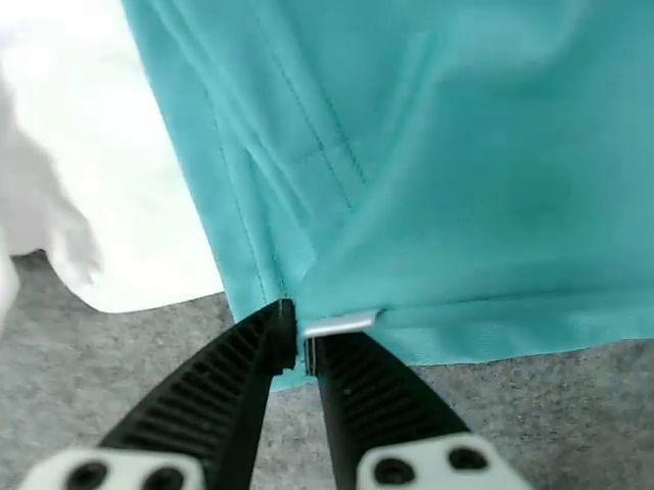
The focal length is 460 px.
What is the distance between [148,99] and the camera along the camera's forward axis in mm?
128

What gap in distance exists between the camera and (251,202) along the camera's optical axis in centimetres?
13.6

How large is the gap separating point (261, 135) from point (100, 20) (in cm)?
4.9

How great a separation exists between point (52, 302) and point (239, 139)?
91 millimetres

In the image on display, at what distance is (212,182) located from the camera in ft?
0.44

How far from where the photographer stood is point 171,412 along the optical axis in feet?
0.29

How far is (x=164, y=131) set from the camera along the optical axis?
132mm

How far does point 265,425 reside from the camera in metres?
0.19

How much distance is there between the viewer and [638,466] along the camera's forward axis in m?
0.20

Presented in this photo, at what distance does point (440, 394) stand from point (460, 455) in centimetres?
11.2

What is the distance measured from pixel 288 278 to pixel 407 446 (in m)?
0.07

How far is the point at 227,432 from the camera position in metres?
0.08

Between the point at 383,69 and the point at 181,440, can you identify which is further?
the point at 383,69

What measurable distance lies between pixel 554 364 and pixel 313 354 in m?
0.11

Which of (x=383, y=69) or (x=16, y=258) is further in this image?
(x=16, y=258)

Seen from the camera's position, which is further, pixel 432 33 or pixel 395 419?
pixel 432 33

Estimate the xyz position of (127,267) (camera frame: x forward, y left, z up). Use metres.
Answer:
(0.152, 0.061, -0.009)

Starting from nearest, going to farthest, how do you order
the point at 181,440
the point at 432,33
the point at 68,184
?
the point at 181,440 < the point at 432,33 < the point at 68,184

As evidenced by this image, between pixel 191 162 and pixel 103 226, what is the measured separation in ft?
0.12

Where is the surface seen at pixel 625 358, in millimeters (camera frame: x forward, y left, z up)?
(175, -117, -45)

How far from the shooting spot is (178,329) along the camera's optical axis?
165mm

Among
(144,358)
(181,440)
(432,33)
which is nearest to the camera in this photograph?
(181,440)

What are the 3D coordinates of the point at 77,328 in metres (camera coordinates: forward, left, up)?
(0.165, 0.084, -0.031)
